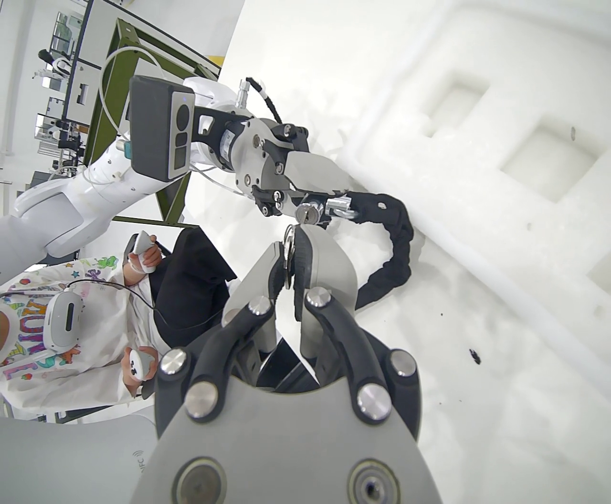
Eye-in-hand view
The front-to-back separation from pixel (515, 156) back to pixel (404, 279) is 2.8 inches.
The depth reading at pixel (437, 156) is 8.0 inches.
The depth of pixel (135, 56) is 25.1 inches.
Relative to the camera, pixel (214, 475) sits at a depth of 1.9 inches.
